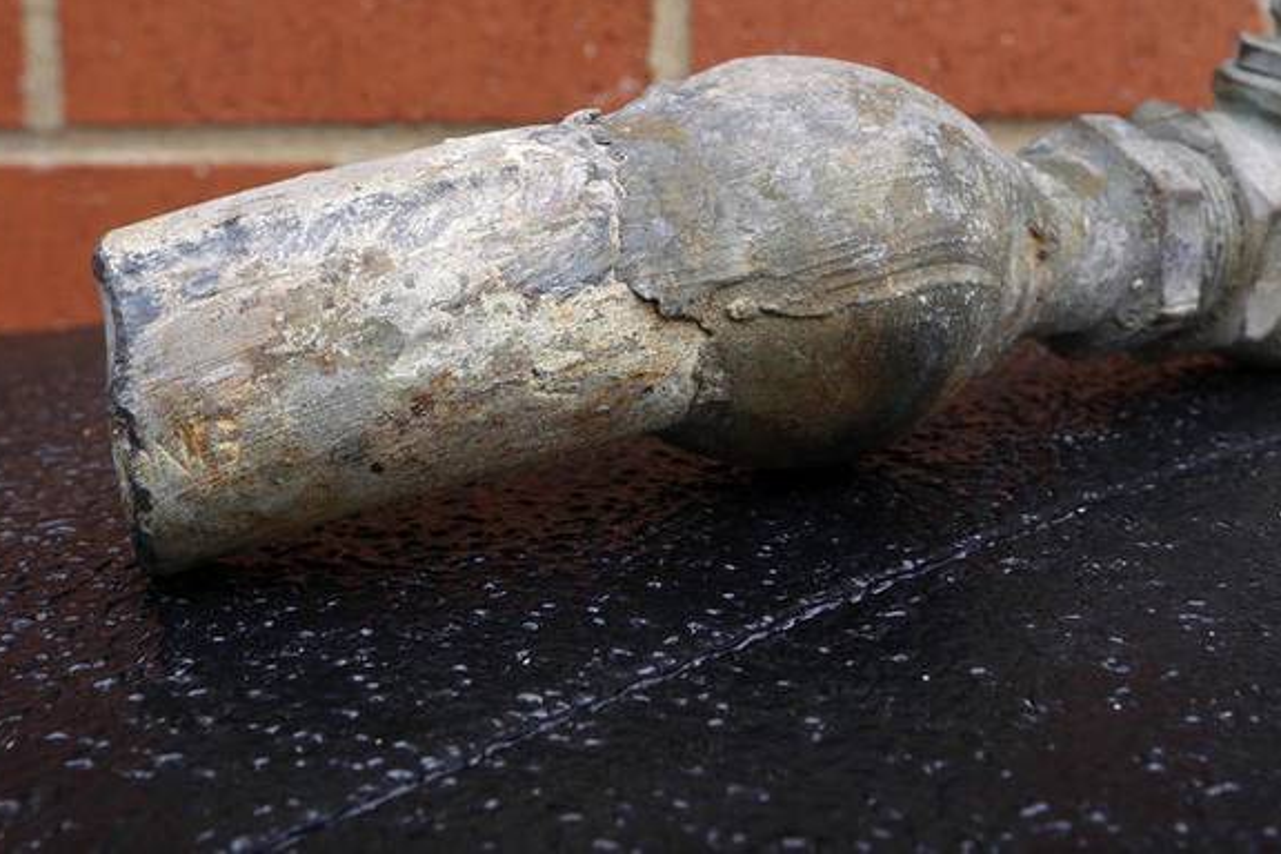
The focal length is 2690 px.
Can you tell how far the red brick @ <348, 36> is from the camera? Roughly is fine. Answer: 89 centimetres
